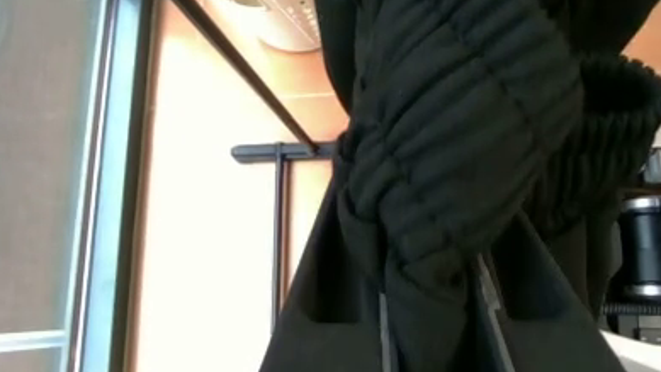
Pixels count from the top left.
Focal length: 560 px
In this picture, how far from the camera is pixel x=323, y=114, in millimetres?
1293 mm.

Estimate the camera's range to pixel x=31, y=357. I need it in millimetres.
1134 mm.

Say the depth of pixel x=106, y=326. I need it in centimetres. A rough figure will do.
123 cm.

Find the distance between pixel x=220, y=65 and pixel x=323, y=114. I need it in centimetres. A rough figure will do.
30 cm.

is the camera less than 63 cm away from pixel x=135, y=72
No.

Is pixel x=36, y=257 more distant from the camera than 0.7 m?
Yes.

